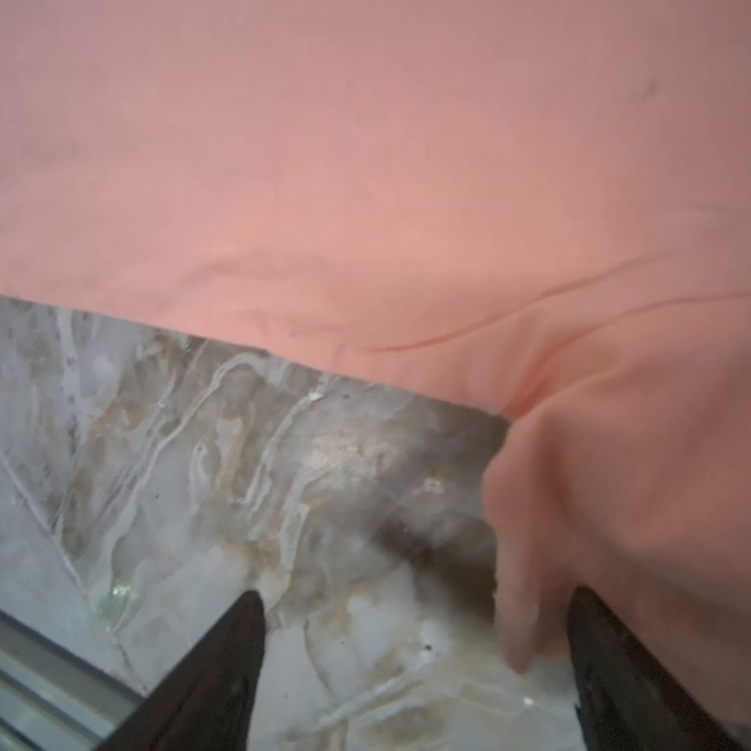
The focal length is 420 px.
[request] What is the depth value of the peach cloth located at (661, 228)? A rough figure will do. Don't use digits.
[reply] eight centimetres
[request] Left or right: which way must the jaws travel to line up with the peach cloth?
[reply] right
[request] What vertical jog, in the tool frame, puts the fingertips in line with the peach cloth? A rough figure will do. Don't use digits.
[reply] up: seven centimetres
